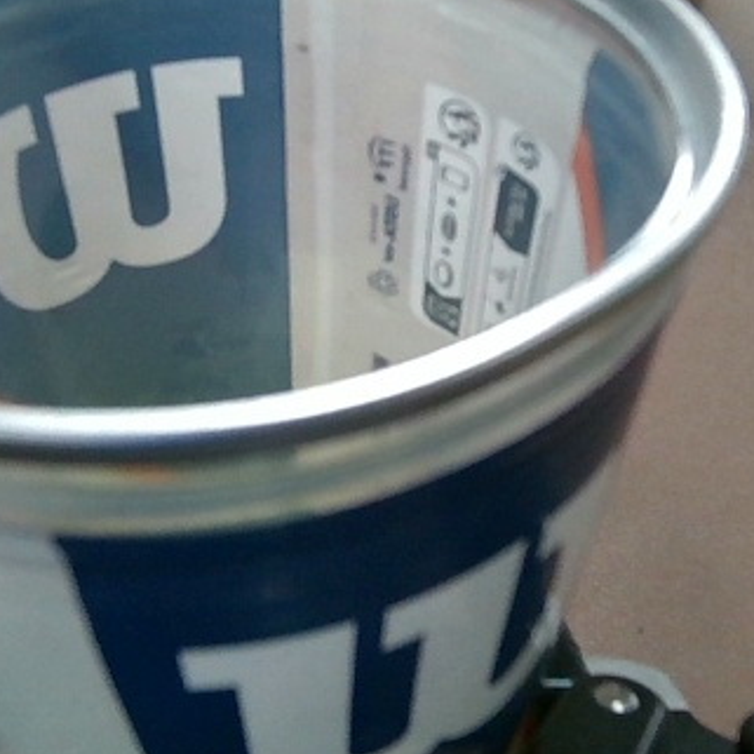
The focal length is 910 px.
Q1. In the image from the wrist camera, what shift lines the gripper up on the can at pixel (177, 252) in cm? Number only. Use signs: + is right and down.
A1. (-1.6, -6.9)

